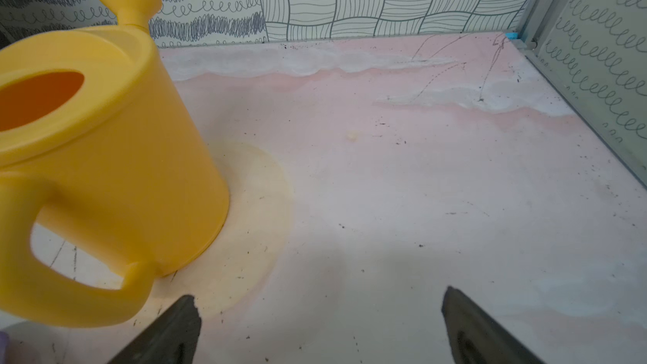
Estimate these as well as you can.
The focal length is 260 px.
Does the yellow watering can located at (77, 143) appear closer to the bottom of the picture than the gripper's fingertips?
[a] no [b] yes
a
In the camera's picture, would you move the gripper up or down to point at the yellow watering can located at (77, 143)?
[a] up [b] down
a
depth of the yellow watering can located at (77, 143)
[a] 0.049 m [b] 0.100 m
b
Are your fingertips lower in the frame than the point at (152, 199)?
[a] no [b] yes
b
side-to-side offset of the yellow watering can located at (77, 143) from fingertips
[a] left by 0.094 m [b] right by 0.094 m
a
